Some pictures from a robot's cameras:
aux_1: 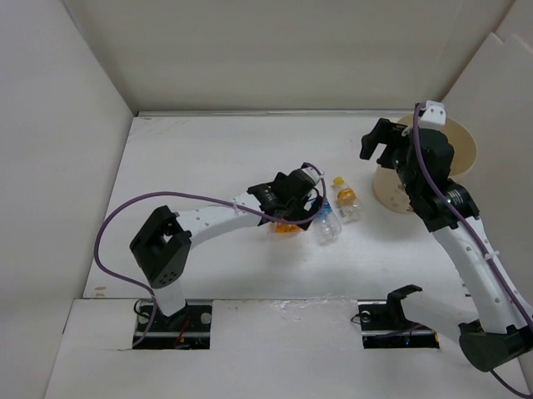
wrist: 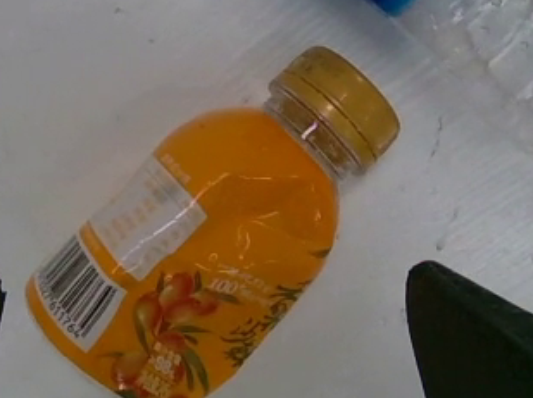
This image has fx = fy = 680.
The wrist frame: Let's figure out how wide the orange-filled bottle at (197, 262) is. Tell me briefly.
The estimated width of the orange-filled bottle at (197, 262) is 0.059 m.
